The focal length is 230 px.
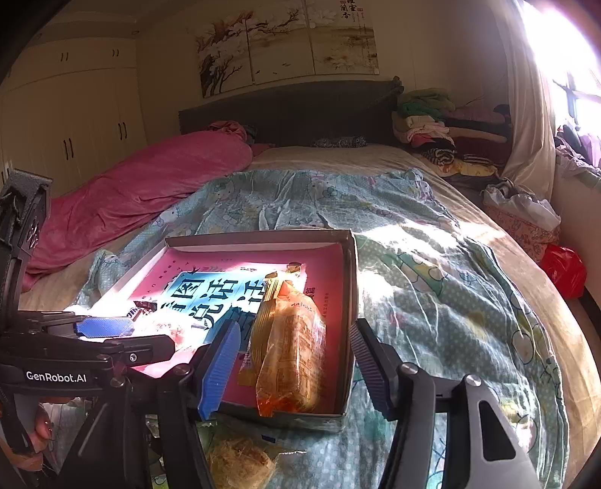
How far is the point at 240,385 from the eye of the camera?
0.483 feet

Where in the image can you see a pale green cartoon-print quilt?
(432, 263)

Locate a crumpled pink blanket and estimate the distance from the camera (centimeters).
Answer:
(141, 187), 60.0 centimeters

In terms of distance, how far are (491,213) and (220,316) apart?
1.404 metres

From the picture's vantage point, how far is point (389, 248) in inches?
10.74

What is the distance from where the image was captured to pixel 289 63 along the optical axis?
5.622 feet

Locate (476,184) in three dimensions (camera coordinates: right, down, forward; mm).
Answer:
(1133, -410, 1145)

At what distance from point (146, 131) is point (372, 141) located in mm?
2603

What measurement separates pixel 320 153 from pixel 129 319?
128.1cm

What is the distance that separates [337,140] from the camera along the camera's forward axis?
5.326ft

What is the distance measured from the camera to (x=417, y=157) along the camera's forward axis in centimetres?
129.2

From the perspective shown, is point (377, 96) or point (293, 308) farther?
point (377, 96)

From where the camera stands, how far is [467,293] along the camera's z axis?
0.182m

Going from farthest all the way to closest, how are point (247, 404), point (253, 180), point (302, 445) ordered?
point (253, 180)
point (247, 404)
point (302, 445)

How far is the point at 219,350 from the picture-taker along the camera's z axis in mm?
84

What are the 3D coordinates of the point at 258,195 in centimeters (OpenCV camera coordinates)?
(-10.6, -12.6, 57.3)

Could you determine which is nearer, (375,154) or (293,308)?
(293,308)

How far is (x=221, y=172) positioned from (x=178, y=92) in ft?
6.815

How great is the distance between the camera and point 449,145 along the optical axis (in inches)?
47.21
